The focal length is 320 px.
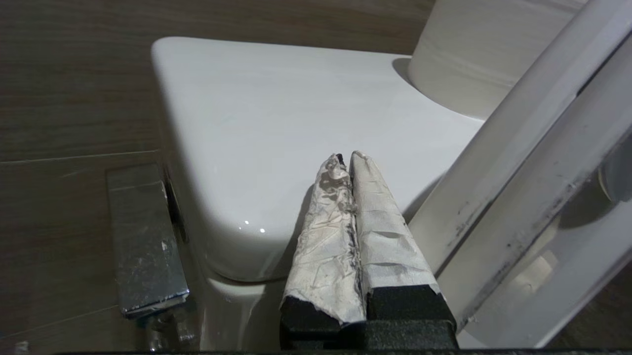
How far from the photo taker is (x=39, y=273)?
0.448 meters

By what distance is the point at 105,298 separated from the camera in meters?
0.545

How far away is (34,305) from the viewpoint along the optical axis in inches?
19.00
